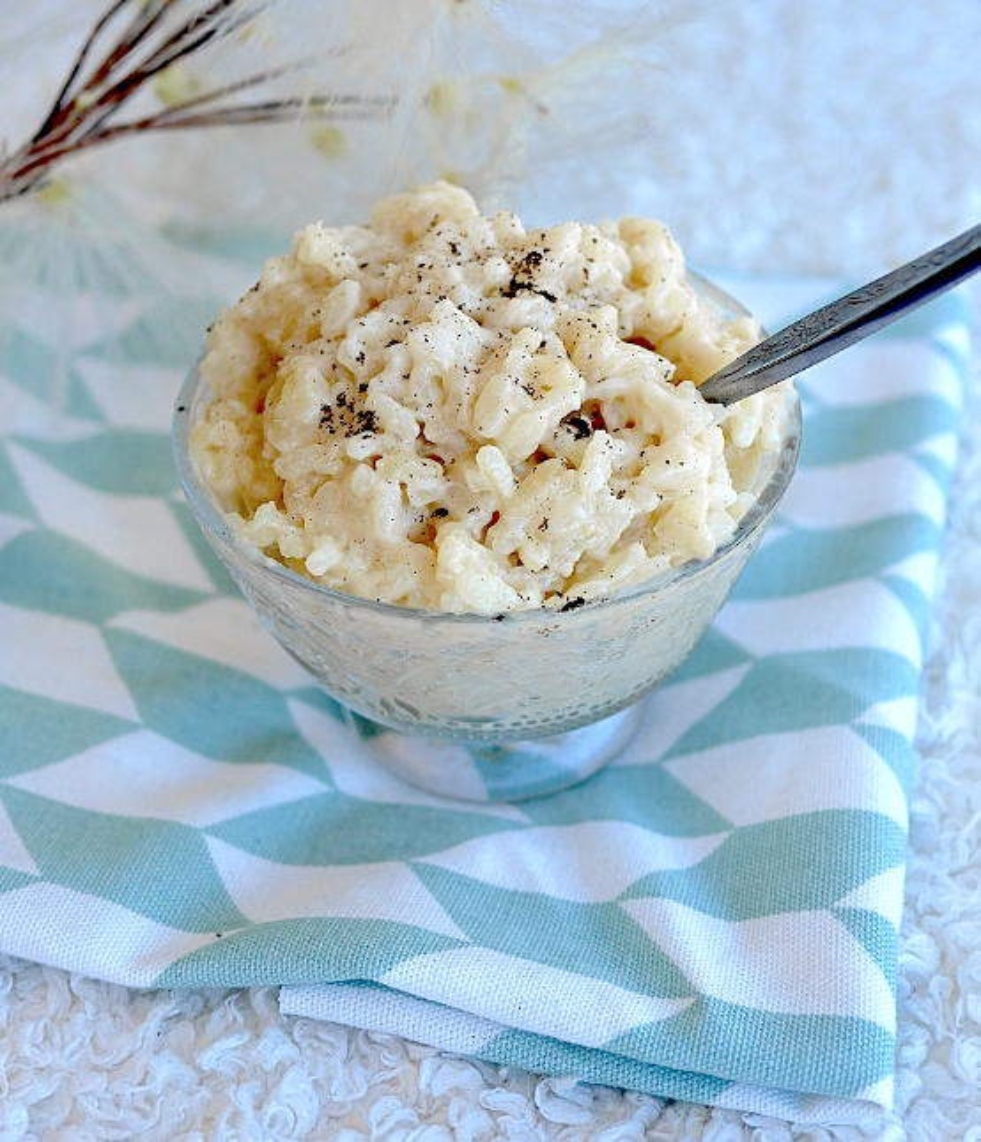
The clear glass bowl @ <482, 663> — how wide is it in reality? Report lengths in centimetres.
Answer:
9.8
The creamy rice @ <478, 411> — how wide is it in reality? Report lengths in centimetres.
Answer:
9.6
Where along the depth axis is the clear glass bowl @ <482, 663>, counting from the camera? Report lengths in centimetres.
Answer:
34.3
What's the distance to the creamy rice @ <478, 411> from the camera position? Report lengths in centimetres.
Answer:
33.6
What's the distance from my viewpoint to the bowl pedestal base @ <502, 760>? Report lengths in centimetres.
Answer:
39.5
